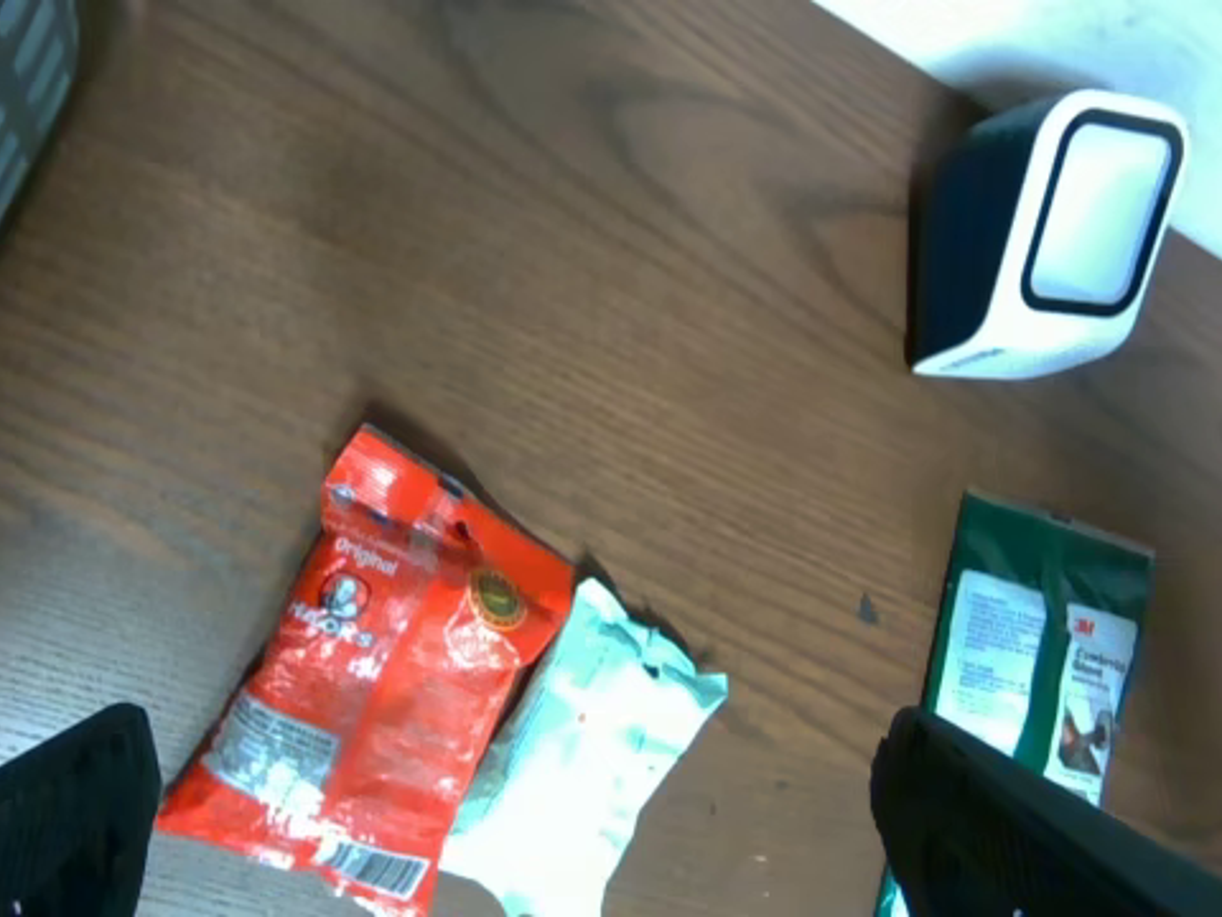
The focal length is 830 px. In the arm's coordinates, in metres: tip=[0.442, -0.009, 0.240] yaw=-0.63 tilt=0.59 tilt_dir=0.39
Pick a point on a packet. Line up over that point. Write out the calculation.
Packet: pixel (327, 780)
Spot straight below the gripper: (307, 574)
Gap right in the picture ≈ 0.008 m
Gap up in the picture ≈ -0.075 m
Picture right, in the arm's axes = (cos(yaw), sin(yaw)) = (cos(-0.63), sin(-0.63)) = (0.808, -0.589)
Picture up, in the arm's axes = (-sin(yaw), cos(yaw)) = (0.589, 0.808)
Move = gap right · picture right + gap up · picture up = 0.008 · (0.808, -0.589) + (-0.075) · (0.589, 0.808) = (-0.038, -0.065) m
Goal = tip + move = (0.442, -0.009) + (-0.038, -0.065) = (0.404, -0.074) m
Length of the move = √((-0.038)² + (-0.065)²) = 0.075 m
Lined up before moving (within 0.02 m)? 0.075 ≥ 0.02, so no
